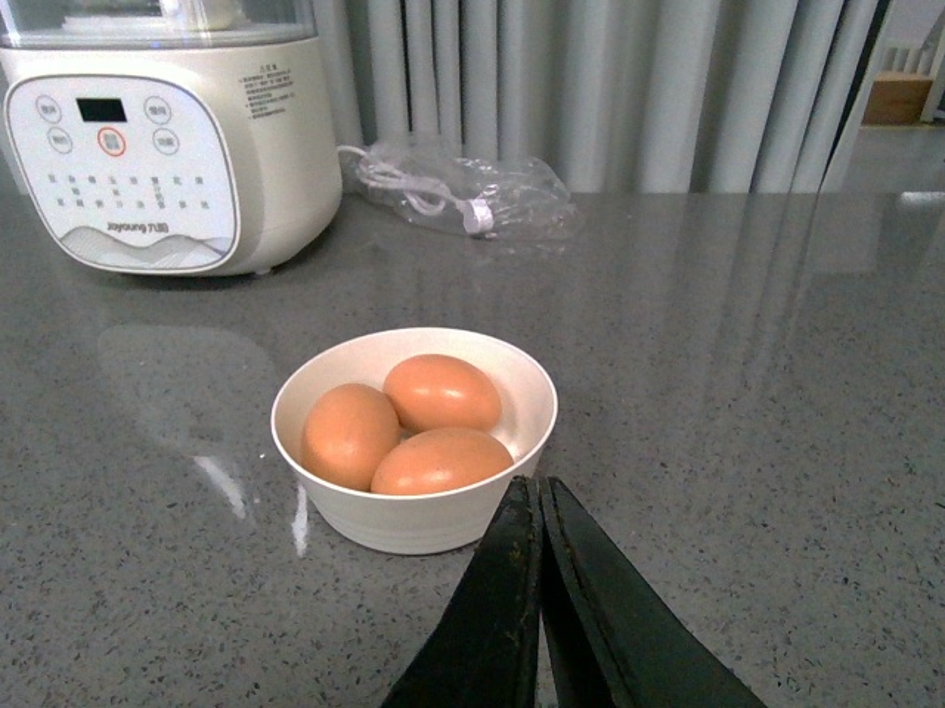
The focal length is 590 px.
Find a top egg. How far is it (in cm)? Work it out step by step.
Pixel: (434, 390)
Edges: (384, 393), (498, 393)
Size in the image = 498 - 384 = 114 px
Real size ≈ 5.2 cm
Distance from the camera = focal length × real size / size in the image = 590 × 5.2 / 114 = 26.9 cm
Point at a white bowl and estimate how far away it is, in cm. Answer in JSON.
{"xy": [448, 519], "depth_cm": 21.3}
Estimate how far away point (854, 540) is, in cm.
23.9
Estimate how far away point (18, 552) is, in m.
0.24
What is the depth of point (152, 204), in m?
0.40
